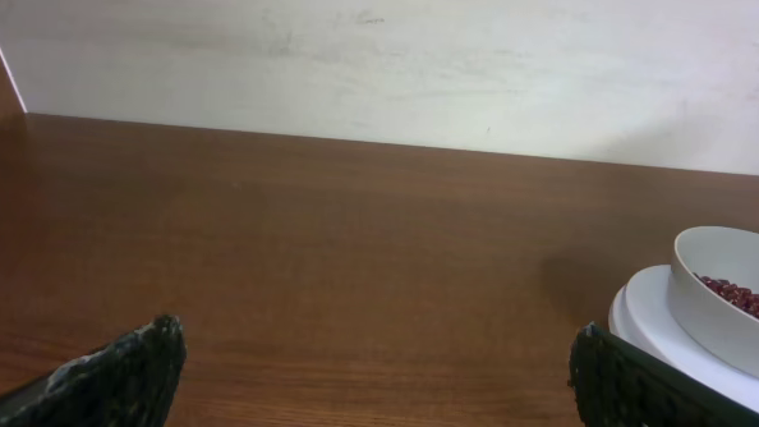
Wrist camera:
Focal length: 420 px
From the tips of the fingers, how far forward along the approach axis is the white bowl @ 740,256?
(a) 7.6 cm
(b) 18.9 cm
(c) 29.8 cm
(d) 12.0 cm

b

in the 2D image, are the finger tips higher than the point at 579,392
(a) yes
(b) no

a

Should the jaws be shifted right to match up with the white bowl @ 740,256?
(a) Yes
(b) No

a

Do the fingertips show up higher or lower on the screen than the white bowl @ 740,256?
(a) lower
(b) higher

a

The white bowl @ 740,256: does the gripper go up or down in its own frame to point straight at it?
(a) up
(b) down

b

